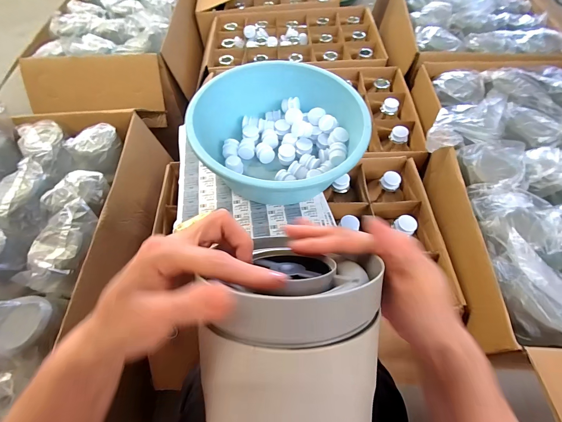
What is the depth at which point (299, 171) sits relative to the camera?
61.5 cm

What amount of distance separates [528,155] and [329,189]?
0.428m

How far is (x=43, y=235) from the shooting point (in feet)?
1.745

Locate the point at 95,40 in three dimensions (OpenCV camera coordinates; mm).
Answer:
(-607, -555, 913)

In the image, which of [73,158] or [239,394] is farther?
[73,158]

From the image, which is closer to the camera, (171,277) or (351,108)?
(171,277)

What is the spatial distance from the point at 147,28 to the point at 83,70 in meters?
0.246

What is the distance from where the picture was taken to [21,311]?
1.485ft

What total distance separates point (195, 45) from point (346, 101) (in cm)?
83.8

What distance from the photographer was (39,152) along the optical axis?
0.648 meters

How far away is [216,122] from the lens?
25.61 inches

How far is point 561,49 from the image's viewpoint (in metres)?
0.762

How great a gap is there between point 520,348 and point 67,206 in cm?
80.9

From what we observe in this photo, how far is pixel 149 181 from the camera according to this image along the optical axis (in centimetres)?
69.4

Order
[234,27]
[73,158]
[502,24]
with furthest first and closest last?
1. [234,27]
2. [502,24]
3. [73,158]

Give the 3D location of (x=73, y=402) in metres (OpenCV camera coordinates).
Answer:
(-0.137, 0.126, 0.185)

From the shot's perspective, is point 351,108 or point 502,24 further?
point 502,24

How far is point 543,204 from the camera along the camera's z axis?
53.2 centimetres

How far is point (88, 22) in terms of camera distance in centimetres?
98.6

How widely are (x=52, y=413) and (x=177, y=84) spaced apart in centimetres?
97.5

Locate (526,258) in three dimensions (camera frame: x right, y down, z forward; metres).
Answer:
(0.412, 0.081, 0.470)

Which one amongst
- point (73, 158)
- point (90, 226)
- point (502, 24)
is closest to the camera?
point (90, 226)

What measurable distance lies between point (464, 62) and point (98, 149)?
0.977m
